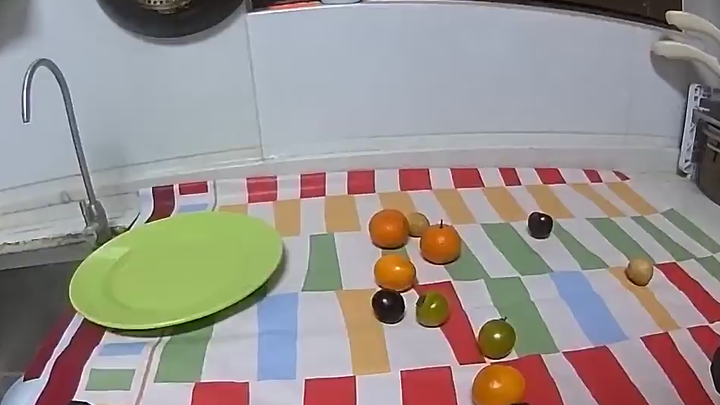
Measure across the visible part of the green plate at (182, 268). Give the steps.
Real size ~ 21.8 cm
Opposite edges: (70, 299), (281, 241)
Apparent size = sqrt((281 - 70)**2 + (299 - 241)**2) = 219 px
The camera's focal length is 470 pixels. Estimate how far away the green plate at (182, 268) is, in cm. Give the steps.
Distance = focal length * real size / apparent size = 470 * 21.8 / 219 = 46.8 cm
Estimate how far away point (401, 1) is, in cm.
54.0
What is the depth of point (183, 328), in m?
0.392
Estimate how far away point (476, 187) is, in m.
0.601
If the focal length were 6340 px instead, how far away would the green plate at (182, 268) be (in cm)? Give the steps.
Distance = focal length * real size / apparent size = 6340 * 21.8 / 219 = 631.1 cm
